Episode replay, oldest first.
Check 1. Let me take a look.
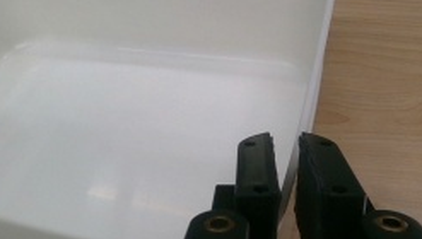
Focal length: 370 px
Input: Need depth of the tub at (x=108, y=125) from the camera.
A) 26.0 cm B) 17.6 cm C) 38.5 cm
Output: A) 26.0 cm
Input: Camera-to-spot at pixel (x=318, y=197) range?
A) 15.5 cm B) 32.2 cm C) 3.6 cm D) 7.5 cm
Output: D) 7.5 cm
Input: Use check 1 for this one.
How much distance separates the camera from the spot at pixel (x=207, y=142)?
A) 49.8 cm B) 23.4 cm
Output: B) 23.4 cm
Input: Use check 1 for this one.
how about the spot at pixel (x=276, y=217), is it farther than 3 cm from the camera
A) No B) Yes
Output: B) Yes
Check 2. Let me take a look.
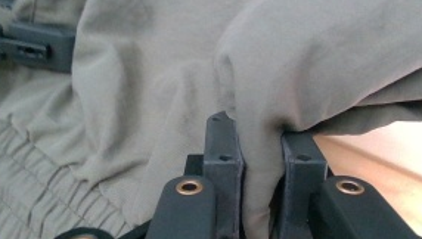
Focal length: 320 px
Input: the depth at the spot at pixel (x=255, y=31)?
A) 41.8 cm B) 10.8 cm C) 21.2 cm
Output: B) 10.8 cm
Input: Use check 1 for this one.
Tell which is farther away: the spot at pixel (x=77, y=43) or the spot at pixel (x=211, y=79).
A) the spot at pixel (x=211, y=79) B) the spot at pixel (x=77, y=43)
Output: B) the spot at pixel (x=77, y=43)
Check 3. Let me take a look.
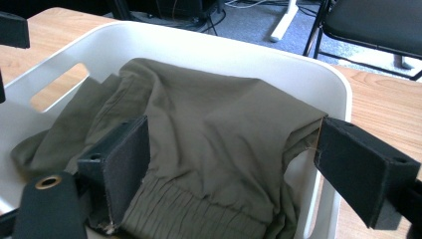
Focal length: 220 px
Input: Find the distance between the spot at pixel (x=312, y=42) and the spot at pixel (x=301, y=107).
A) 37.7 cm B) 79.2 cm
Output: B) 79.2 cm
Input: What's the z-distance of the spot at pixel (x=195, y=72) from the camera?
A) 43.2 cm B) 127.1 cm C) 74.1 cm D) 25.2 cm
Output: D) 25.2 cm
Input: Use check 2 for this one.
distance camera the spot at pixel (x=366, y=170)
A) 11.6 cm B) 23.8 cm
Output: B) 23.8 cm
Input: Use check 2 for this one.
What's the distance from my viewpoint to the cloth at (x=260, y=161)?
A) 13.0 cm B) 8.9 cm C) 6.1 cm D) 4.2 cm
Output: B) 8.9 cm
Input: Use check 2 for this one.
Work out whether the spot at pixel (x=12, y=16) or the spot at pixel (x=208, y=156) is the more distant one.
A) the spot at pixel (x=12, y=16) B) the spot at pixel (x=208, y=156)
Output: A) the spot at pixel (x=12, y=16)
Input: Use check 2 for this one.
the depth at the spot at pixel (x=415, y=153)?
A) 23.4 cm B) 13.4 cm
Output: A) 23.4 cm
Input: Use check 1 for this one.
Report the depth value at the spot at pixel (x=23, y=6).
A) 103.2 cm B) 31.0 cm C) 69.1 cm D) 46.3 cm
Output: B) 31.0 cm
